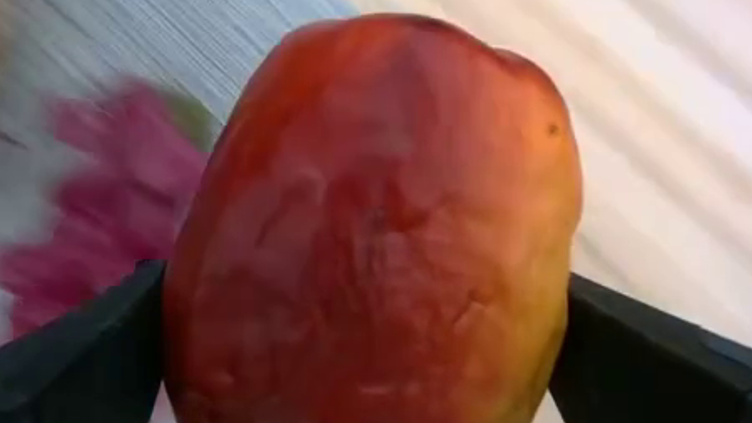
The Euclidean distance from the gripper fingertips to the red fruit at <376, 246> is 35 millimeters.
